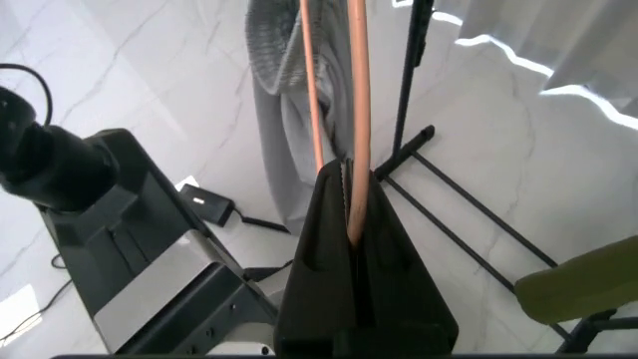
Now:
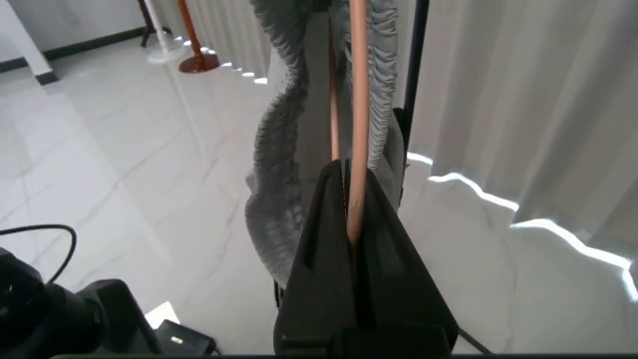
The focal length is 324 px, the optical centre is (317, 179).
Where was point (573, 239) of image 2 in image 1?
[607, 106]
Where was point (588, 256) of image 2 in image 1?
[617, 126]
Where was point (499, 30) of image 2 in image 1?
out of view
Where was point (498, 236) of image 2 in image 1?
[522, 106]
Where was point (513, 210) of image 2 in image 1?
[547, 76]
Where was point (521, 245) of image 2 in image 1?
[547, 114]
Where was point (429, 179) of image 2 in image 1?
[455, 42]
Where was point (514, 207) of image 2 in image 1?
[549, 73]
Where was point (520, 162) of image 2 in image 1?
[569, 16]
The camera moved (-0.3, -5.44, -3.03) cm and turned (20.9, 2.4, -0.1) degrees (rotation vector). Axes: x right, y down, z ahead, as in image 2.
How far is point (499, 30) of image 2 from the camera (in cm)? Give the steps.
Match in image 1: out of view, so can't triangulate
Depth by eye ~ 110.6 cm
